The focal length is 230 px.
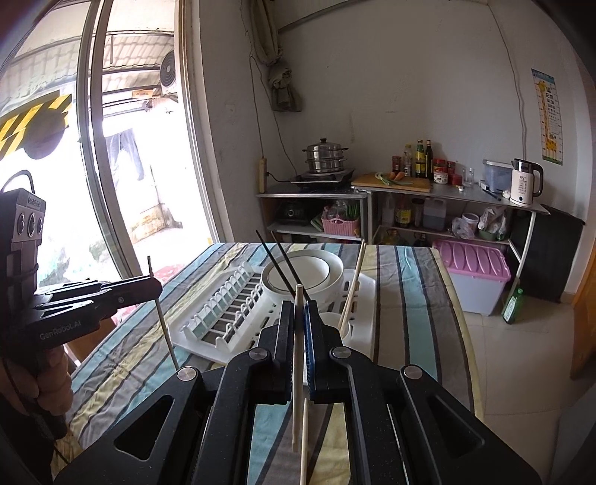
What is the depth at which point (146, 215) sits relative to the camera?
10.396ft

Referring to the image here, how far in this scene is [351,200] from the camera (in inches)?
51.81

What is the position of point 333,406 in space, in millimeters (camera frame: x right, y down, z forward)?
(50, 209, 253)

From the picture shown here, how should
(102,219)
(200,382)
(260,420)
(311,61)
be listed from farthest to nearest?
(311,61), (102,219), (260,420), (200,382)

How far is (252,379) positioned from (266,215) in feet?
5.183

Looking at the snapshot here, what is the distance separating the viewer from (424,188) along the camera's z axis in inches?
40.48

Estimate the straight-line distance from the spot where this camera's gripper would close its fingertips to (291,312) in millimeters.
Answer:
24

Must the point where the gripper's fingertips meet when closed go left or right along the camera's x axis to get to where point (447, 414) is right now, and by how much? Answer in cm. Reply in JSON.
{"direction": "right", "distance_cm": 4.6}

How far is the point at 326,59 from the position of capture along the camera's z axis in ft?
4.098

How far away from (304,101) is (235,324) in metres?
1.680

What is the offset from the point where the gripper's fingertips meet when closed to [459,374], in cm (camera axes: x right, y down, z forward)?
(24.3, 14.9, 11.2)

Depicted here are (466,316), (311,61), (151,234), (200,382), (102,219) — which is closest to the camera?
(200,382)

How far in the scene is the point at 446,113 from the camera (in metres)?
1.061

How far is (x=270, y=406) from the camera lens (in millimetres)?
263

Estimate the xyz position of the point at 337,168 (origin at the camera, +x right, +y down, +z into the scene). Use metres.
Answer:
(0.260, -0.514, 1.364)

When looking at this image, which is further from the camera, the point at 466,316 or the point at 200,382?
the point at 466,316

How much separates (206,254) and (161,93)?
2879mm

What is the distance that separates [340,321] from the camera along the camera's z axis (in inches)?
12.13

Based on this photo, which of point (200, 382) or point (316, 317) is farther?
point (316, 317)

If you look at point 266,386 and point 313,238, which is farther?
point 313,238

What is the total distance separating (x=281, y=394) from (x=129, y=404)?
1.294 ft

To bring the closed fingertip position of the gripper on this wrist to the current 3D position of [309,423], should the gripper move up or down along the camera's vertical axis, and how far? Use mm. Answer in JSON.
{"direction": "down", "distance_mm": 186}

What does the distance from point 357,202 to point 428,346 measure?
1.100m

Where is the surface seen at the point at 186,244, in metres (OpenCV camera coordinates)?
(-1.406, -0.071, 2.699)

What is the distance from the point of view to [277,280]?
431 millimetres

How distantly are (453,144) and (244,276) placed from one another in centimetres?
149.9

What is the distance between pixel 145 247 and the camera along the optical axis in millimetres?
2882
